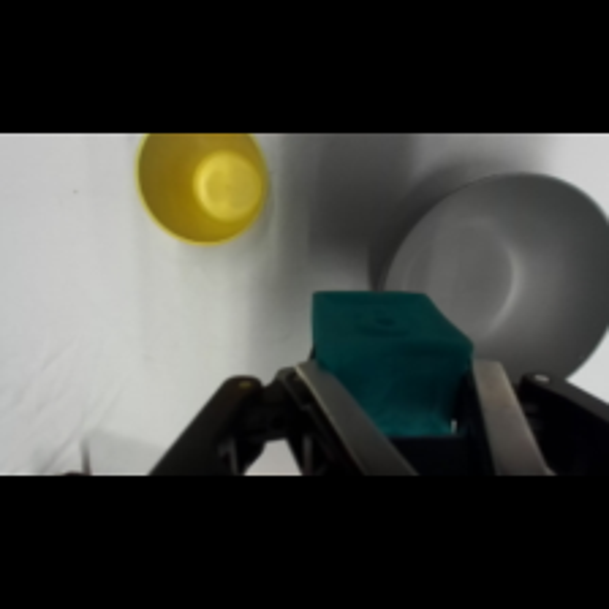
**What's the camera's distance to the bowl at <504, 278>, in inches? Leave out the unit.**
11.6

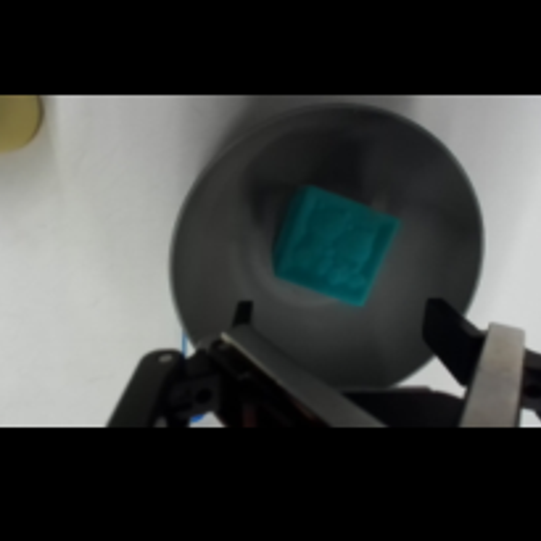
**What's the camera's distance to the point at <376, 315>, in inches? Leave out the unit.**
9.3

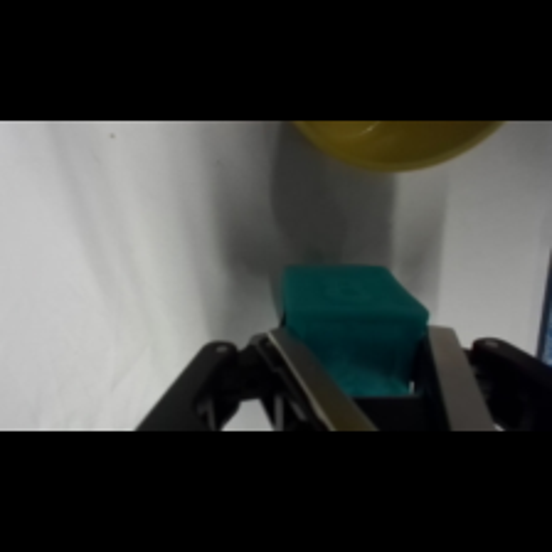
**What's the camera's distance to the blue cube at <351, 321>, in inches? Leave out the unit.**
4.3

